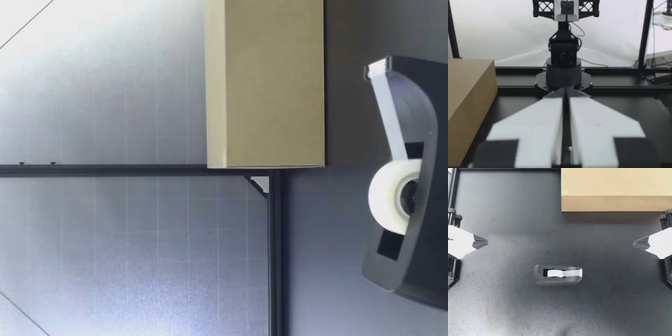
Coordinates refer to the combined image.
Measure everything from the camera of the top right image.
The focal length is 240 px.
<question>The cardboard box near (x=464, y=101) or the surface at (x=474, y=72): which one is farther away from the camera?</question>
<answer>the surface at (x=474, y=72)</answer>
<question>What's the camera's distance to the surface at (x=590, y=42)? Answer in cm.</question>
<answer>100.8cm</answer>
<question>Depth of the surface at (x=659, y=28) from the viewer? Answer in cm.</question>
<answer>146.0cm</answer>
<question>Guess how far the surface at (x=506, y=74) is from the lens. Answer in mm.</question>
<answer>936mm</answer>
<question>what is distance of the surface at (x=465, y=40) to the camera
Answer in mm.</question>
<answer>945mm</answer>
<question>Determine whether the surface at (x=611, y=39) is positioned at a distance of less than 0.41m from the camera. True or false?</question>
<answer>false</answer>
